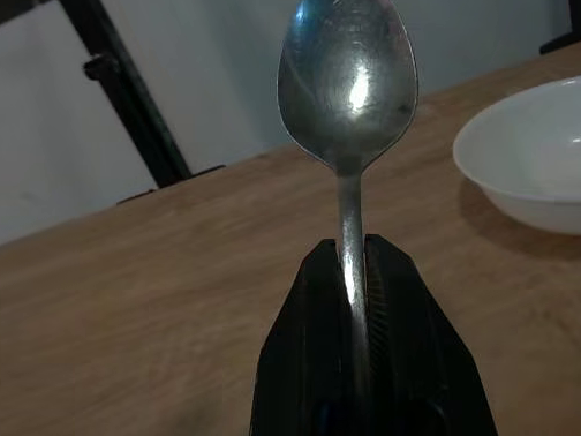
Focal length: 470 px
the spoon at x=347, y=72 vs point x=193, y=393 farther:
point x=193, y=393
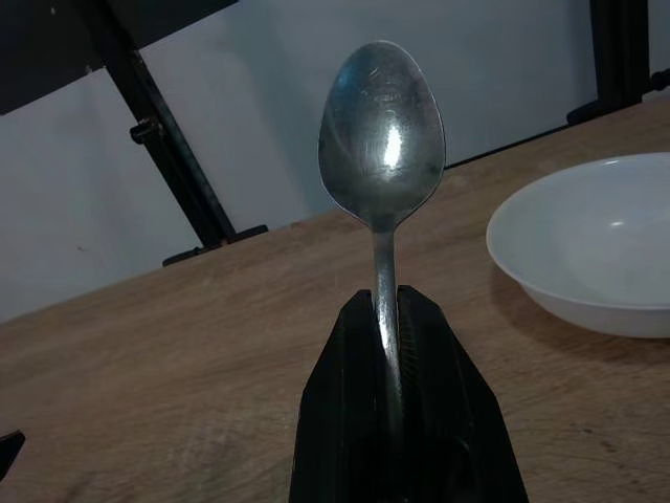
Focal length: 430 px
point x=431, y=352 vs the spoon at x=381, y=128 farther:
the spoon at x=381, y=128
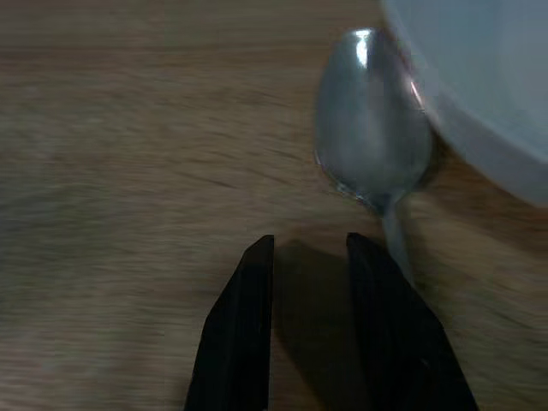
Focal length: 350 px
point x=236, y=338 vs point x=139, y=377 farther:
point x=139, y=377
